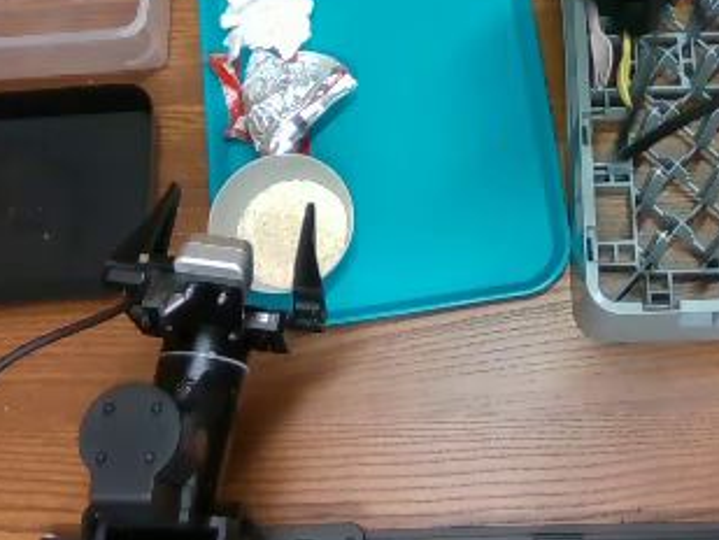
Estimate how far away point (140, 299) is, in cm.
68.4
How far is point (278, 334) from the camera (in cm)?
68.7
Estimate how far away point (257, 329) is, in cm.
68.5
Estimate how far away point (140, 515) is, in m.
0.58
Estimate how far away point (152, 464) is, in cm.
58.1
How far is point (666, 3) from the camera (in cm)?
57.5
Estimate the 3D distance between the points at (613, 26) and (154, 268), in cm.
38.5
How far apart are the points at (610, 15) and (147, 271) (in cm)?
37.7
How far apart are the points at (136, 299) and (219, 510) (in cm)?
15.1
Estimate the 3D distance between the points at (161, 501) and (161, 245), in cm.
20.8
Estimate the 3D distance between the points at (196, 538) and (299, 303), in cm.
15.6
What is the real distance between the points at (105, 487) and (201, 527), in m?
0.09
